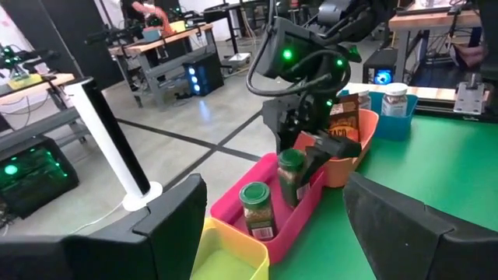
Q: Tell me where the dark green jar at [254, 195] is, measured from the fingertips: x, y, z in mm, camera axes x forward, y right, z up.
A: (251, -5, -57)
